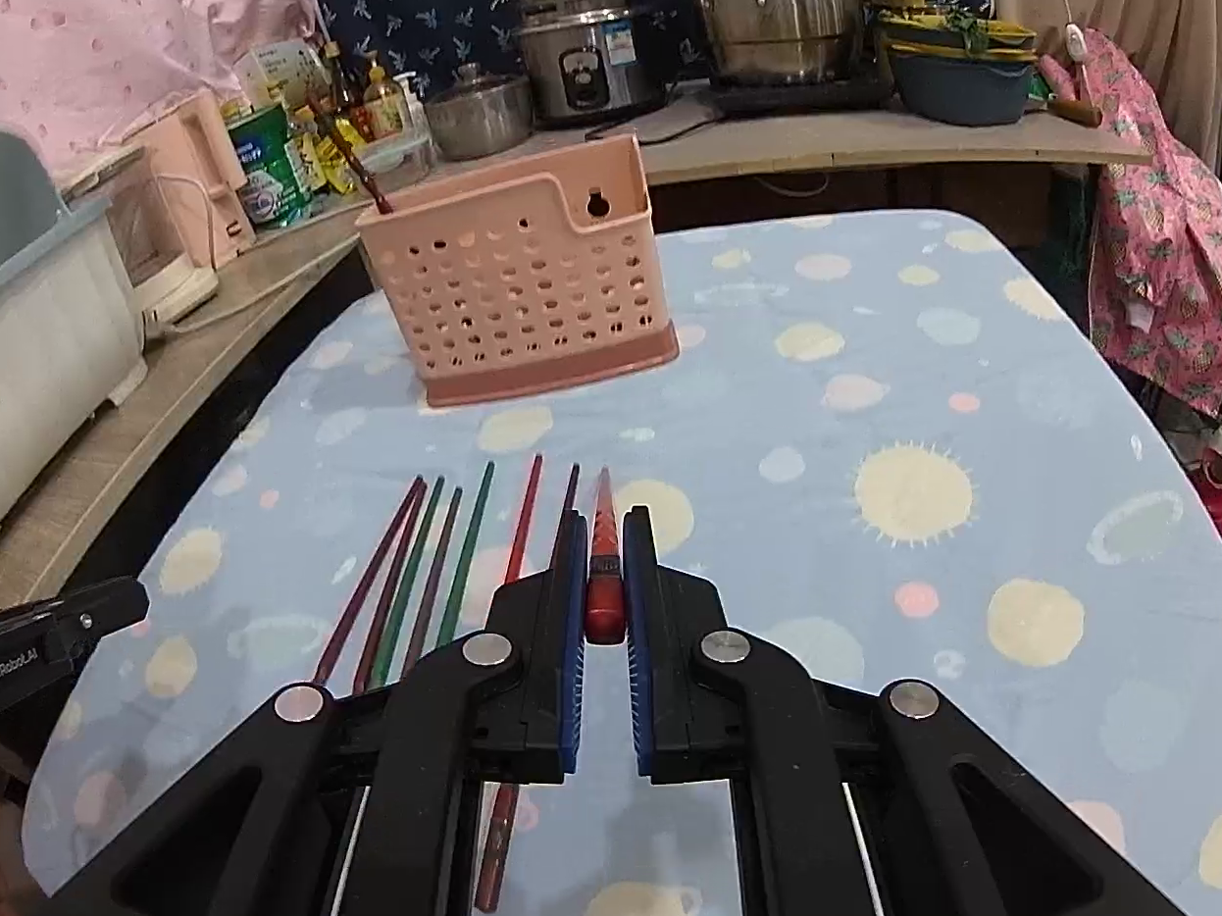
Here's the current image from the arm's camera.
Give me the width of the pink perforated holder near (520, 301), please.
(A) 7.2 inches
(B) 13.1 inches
(A) 7.2 inches
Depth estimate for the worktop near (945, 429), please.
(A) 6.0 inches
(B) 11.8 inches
(B) 11.8 inches
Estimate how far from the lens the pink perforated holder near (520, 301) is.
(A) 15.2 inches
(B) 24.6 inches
(A) 15.2 inches
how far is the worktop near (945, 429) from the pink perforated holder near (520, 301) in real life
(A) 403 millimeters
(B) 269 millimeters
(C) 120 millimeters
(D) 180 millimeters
(B) 269 millimeters
